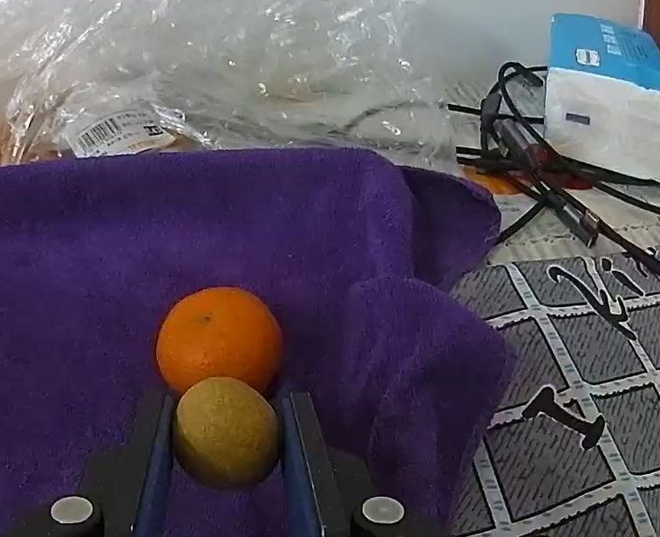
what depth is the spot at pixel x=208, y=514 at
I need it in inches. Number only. 5.7
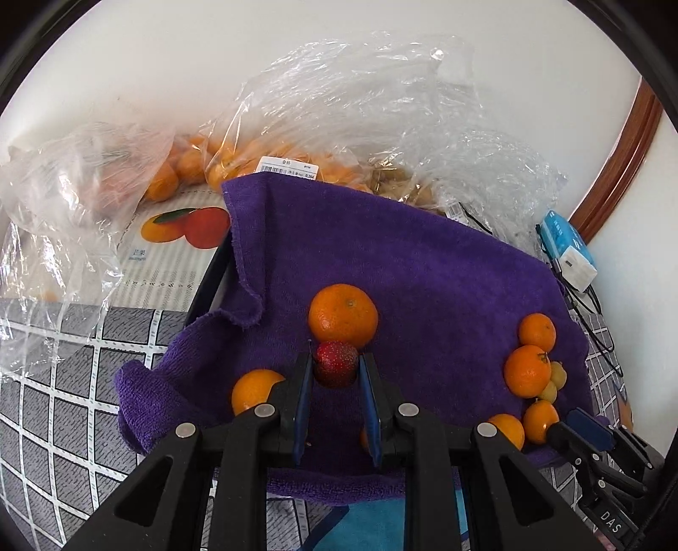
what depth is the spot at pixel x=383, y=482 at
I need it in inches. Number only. 3.5
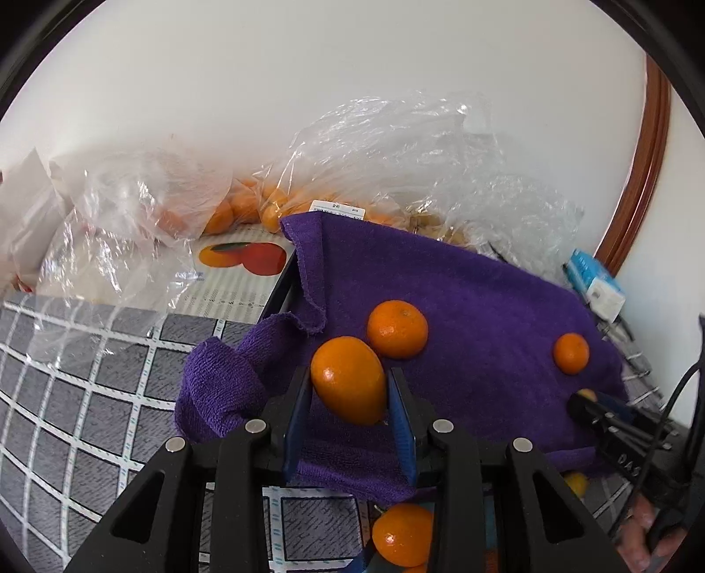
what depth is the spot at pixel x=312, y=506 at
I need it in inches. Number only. 4.0
